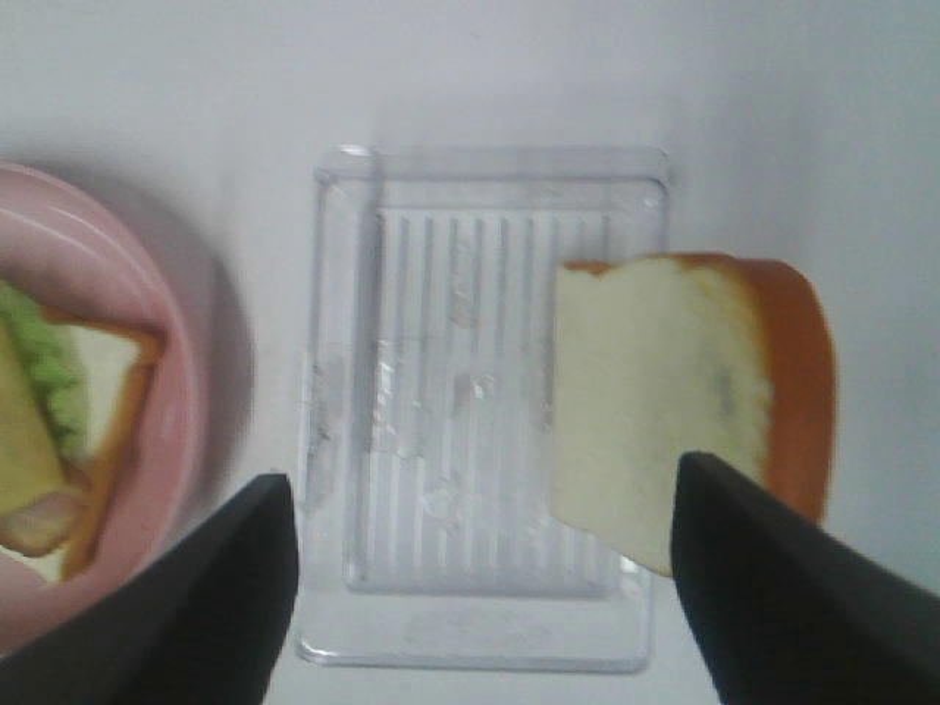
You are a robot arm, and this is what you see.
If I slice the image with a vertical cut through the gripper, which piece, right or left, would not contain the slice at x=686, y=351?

left

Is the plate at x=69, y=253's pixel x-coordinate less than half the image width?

yes

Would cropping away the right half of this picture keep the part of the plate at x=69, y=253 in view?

yes

